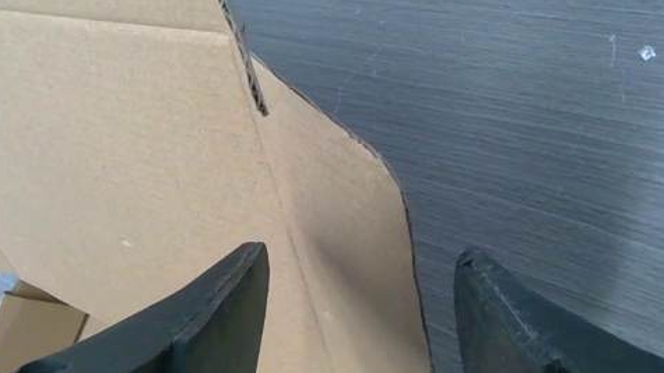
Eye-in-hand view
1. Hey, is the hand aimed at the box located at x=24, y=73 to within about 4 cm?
no
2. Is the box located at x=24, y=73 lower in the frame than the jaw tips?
no
